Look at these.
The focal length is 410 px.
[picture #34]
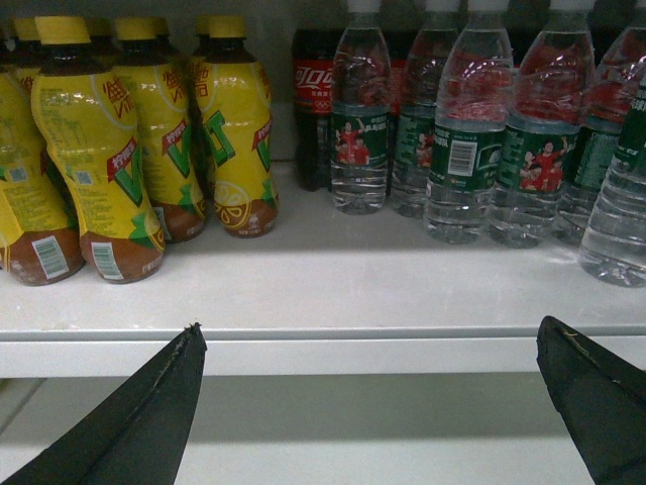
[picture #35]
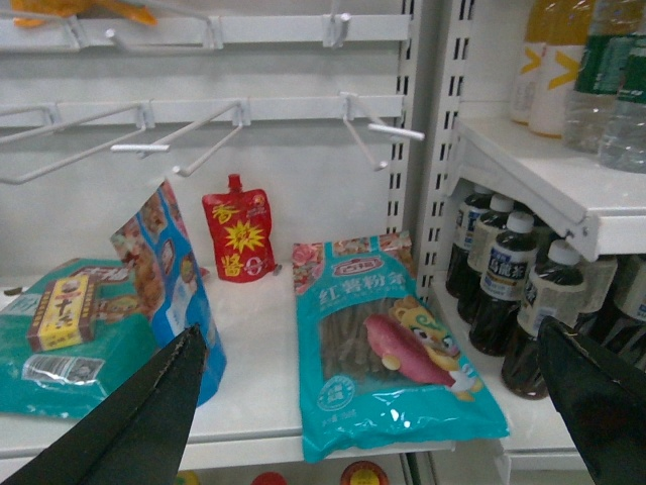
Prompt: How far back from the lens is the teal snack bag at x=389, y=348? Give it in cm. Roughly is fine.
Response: 46

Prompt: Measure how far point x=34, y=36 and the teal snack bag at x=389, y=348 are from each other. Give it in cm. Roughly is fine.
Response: 57

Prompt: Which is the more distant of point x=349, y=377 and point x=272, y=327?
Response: point x=272, y=327

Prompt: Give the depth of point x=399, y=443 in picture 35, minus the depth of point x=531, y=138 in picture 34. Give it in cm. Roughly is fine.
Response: 6

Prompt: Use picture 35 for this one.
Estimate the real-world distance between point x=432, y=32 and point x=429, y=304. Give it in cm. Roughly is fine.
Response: 46

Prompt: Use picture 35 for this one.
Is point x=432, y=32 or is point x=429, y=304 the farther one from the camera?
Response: point x=429, y=304

